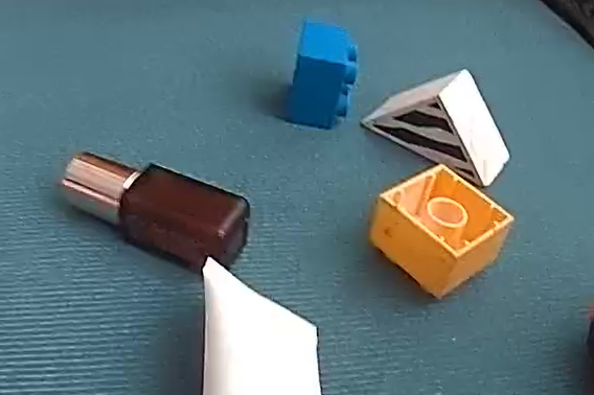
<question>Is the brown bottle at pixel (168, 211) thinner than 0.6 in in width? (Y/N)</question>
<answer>N</answer>
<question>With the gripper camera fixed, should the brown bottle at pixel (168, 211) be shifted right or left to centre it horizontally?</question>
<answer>right</answer>
